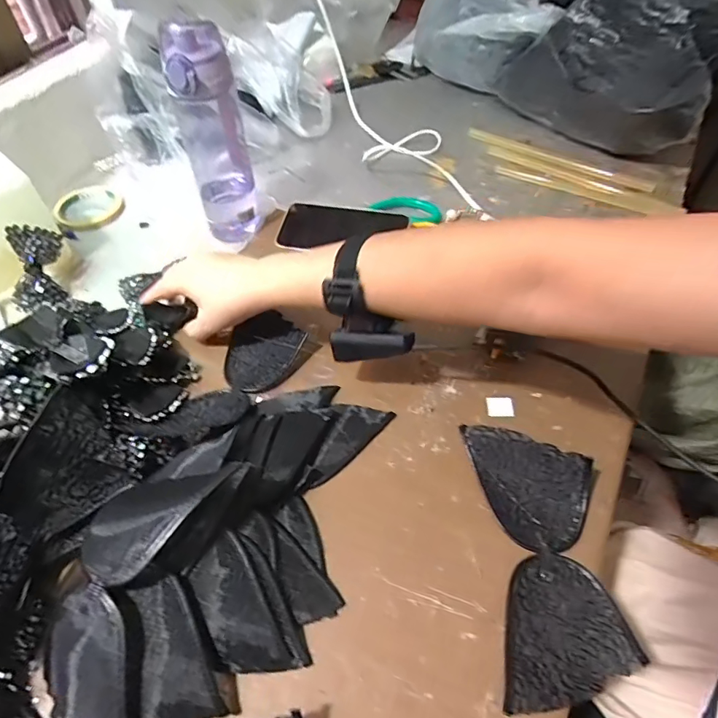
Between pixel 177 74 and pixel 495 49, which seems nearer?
pixel 177 74

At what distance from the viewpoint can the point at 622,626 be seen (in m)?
0.32

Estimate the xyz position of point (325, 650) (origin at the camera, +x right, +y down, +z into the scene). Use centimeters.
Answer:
(-2.4, 20.8, 31.8)

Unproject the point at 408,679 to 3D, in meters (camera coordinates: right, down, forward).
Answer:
(0.033, 0.219, 0.307)

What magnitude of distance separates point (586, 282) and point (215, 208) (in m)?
0.46

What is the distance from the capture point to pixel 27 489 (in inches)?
13.15

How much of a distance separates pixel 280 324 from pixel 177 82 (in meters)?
0.25

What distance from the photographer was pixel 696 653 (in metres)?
0.37

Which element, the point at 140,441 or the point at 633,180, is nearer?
the point at 140,441

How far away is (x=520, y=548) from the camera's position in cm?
36.4

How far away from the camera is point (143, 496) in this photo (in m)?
0.35

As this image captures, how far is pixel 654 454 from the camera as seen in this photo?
3.393ft

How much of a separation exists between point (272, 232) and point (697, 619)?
23.07 inches

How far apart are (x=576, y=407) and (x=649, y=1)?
563 mm

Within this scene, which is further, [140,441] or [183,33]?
[183,33]

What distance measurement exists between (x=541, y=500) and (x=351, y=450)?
0.528 ft

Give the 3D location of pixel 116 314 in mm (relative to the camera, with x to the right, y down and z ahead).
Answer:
(-247, -43, 480)

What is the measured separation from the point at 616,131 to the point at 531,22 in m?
0.21

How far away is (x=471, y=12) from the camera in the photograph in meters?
0.79

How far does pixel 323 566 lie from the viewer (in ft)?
1.16

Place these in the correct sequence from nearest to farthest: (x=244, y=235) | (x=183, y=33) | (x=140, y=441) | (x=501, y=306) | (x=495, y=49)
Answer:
(x=501, y=306)
(x=140, y=441)
(x=183, y=33)
(x=244, y=235)
(x=495, y=49)

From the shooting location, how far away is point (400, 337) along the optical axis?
1.332ft

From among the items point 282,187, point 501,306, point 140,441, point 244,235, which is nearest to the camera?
point 501,306
